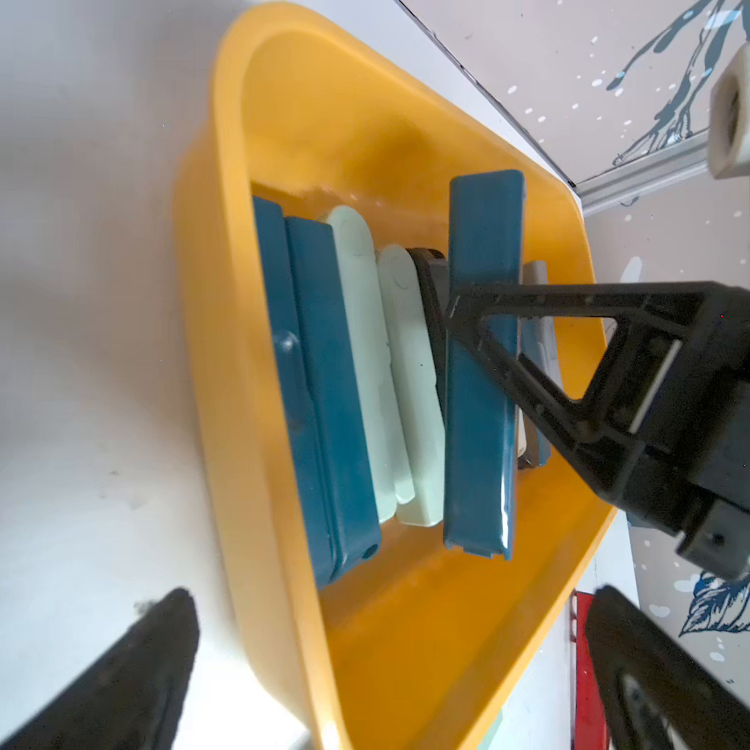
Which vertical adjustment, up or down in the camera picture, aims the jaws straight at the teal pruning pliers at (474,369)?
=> Up, in the camera frame.
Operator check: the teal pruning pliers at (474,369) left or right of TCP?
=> Right, I think.
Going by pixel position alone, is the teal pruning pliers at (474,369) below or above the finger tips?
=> In the image, the teal pruning pliers at (474,369) is above the finger tips.
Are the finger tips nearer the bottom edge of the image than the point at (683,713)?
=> No.
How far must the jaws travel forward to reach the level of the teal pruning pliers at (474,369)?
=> Estimated 8.1 centimeters.
